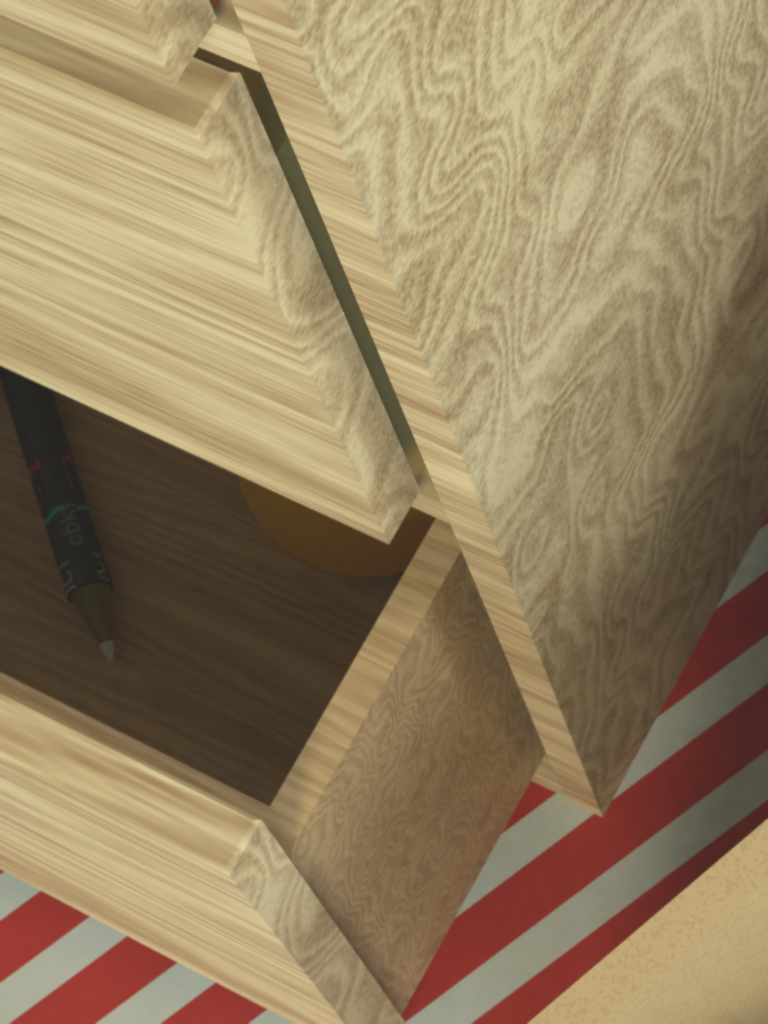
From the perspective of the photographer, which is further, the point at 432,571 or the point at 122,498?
the point at 122,498

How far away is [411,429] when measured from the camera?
22.48 inches

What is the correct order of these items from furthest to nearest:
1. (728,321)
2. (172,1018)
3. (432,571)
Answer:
(172,1018), (728,321), (432,571)

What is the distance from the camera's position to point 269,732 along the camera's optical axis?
2.526 ft

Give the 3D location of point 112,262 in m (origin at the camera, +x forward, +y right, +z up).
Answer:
(0.534, -0.045, 0.041)

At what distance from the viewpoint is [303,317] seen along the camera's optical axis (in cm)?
52.2

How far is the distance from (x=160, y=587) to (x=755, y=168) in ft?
0.675

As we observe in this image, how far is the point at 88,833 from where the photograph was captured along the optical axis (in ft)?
2.105

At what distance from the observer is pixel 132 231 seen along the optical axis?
51.4 cm

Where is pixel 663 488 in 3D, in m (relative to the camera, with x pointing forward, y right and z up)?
(0.693, 0.060, 0.005)

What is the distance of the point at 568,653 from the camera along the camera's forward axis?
68.0cm

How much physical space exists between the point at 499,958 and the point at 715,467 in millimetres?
126

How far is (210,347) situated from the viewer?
1.798 feet

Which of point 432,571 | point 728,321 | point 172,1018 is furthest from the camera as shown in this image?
point 172,1018

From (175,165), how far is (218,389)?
96mm

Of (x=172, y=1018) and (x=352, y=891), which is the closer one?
(x=352, y=891)

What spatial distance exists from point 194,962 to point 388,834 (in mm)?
82

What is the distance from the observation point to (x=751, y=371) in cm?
71.7

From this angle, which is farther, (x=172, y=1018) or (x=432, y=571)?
(x=172, y=1018)

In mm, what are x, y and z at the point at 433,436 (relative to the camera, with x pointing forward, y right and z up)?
(568, 9, 13)

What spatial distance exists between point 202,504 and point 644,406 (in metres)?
0.172

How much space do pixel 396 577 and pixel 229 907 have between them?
0.163 meters

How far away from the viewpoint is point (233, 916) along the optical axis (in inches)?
25.20
